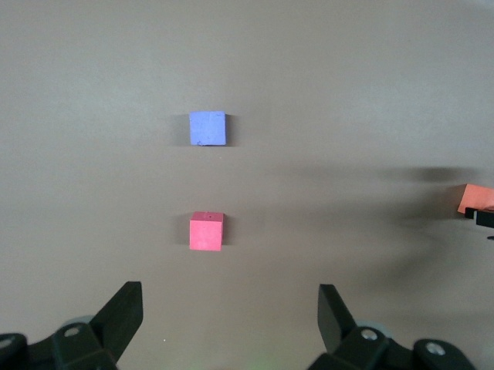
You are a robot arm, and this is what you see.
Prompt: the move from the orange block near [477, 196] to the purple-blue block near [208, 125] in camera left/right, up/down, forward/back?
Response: Left by 53.8 cm, then up by 12.9 cm, then back by 7.8 cm

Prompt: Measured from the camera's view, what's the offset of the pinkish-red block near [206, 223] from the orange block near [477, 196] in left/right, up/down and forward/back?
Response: Left by 54.7 cm, then down by 4.9 cm, then back by 4.4 cm

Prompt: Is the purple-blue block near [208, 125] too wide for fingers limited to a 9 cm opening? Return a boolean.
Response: False

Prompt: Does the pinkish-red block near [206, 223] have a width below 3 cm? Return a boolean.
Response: False

